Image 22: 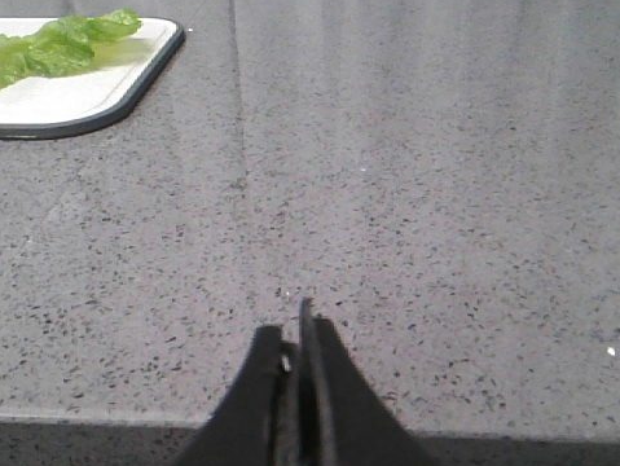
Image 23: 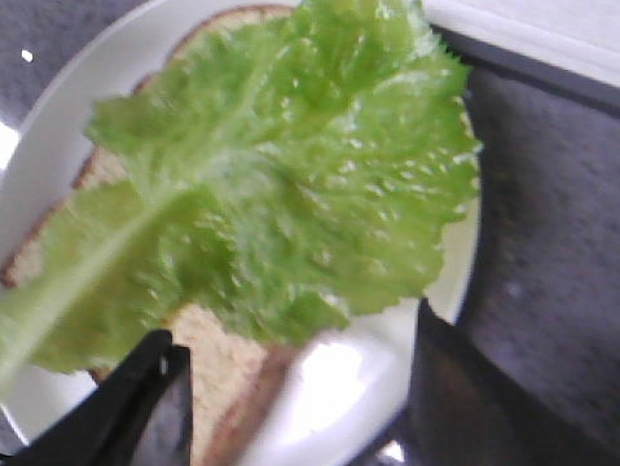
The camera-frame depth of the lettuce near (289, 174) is 171 mm.
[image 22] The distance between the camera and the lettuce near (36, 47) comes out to 438 mm.
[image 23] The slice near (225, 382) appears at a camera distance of 188 mm.
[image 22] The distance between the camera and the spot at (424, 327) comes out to 229 mm.
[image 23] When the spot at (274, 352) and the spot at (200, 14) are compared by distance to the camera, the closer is the spot at (274, 352).
